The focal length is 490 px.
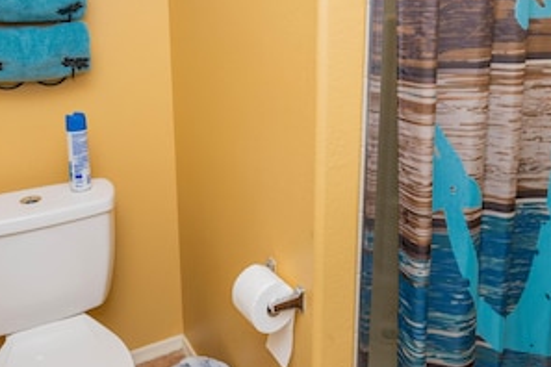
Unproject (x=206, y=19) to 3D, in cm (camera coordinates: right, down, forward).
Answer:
(-20, -47, 133)

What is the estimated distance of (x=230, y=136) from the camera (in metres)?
1.33

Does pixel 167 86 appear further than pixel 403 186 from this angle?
Yes

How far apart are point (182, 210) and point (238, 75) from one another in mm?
708

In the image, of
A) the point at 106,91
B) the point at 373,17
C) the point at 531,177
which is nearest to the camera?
the point at 373,17

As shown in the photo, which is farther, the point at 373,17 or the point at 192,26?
the point at 192,26

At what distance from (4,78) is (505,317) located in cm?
155

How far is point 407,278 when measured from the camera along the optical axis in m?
1.21

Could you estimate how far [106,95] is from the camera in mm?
1572

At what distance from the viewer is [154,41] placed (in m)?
1.59

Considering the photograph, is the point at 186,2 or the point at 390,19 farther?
the point at 186,2

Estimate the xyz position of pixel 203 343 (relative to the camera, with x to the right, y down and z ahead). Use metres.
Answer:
(-0.25, 0.54, 1.80)

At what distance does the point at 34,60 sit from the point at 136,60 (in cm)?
32

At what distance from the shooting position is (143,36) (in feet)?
5.13

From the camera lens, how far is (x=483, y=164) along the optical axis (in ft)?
3.83

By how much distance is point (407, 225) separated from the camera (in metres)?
1.17

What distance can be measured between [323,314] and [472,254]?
1.33ft

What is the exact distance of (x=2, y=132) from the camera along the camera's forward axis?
4.84 feet

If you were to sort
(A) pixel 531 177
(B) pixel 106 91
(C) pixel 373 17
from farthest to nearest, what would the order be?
(B) pixel 106 91 > (A) pixel 531 177 > (C) pixel 373 17

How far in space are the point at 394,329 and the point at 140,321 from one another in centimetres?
96

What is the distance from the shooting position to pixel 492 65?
44.2 inches

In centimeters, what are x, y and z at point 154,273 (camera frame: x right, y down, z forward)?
(-44, 31, 188)

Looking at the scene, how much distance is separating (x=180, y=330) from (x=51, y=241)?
789mm
